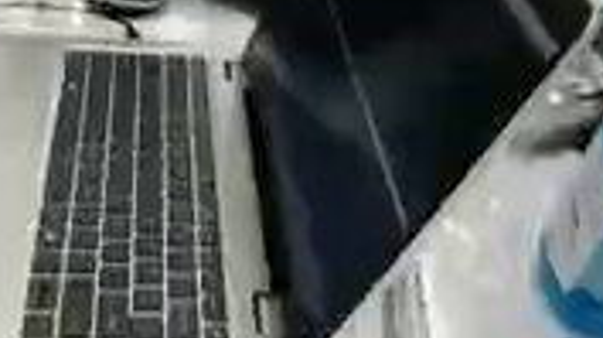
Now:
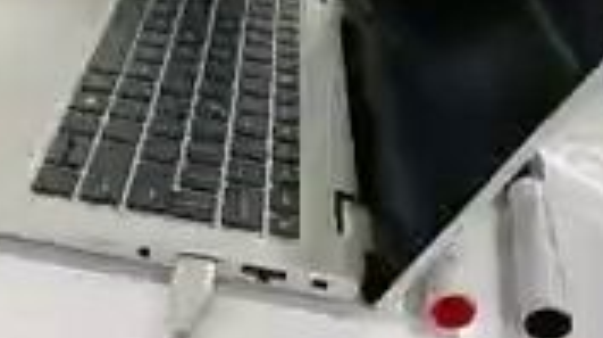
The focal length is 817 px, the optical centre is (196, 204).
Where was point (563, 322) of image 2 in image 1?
out of view
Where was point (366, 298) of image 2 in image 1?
out of view
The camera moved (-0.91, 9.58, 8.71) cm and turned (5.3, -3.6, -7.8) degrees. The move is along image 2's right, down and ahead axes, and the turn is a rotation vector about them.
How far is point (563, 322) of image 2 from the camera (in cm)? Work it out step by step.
In image 1: out of view, so can't triangulate
Depth by eye ≈ 29.5 cm
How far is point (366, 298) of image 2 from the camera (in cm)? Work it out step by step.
In image 1: out of view, so can't triangulate
Depth by eye ≈ 30.4 cm
